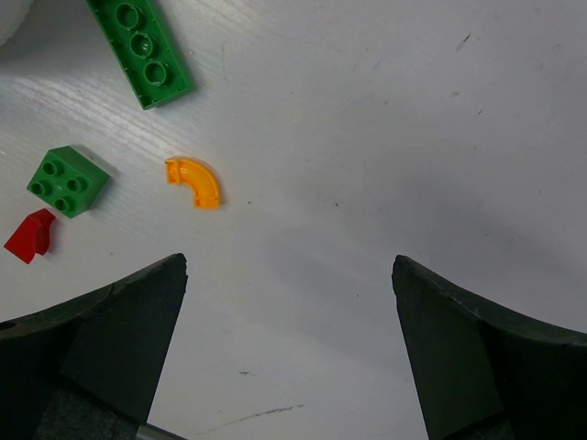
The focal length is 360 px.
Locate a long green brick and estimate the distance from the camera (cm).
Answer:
[142, 50], 20.5 cm

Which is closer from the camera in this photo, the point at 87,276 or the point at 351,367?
the point at 87,276

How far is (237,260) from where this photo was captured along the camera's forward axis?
0.256 metres

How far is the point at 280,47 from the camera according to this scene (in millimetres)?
211

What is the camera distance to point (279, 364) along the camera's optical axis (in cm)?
28.6

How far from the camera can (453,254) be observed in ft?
0.832

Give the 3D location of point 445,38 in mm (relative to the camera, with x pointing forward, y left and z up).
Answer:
(209, -84, 105)

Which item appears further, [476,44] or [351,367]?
[351,367]

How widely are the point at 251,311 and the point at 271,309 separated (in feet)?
0.048

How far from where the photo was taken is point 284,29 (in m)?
0.208

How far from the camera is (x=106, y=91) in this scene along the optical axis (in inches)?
8.63

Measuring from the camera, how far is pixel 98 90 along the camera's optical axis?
219 mm

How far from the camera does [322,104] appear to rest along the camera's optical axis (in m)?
0.221

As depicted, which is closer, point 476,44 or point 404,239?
point 476,44

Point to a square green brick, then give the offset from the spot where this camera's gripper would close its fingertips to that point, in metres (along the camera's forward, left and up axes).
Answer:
[66,181], offset (0.067, 0.137, 0.040)

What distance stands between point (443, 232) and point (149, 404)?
0.205 meters

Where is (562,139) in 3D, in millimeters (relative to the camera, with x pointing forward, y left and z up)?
(227, -167, 50)

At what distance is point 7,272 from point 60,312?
23.4 centimetres

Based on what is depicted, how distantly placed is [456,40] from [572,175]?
0.119m
